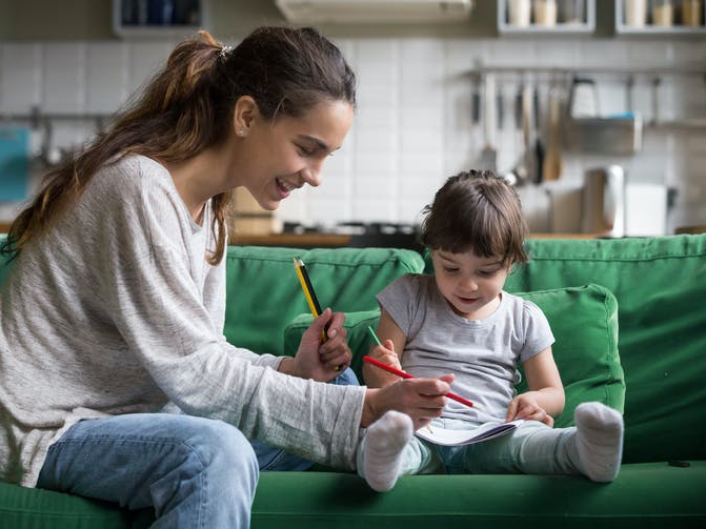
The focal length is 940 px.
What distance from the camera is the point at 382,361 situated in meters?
1.62

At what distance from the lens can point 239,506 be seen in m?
1.27

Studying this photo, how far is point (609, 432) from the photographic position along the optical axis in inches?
51.4

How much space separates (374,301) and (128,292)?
0.79 meters

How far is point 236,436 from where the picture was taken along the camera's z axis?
1312 mm

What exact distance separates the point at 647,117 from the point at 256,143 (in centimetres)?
360

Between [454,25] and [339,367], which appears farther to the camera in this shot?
[454,25]

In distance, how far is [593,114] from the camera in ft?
15.0

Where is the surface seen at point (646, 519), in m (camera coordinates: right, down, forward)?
(0.43, 0.37, 1.38)

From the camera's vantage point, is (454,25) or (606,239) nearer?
(606,239)

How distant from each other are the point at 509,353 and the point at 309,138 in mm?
578

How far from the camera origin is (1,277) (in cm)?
212

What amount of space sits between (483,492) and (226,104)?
744 millimetres

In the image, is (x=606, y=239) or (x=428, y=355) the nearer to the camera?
(x=428, y=355)

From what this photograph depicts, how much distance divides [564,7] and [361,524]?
375 cm

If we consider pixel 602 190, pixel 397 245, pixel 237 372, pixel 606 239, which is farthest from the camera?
pixel 602 190

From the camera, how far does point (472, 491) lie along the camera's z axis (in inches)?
55.5

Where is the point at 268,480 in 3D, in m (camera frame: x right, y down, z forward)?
(-0.13, 0.34, 1.46)

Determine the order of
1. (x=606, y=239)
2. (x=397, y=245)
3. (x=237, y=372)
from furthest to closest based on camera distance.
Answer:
(x=397, y=245) → (x=606, y=239) → (x=237, y=372)

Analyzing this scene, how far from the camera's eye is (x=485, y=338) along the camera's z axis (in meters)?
1.78

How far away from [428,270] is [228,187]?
0.70 m

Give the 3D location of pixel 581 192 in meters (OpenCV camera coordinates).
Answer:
(1.14, -0.36, 4.69)

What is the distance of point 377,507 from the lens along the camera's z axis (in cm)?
139
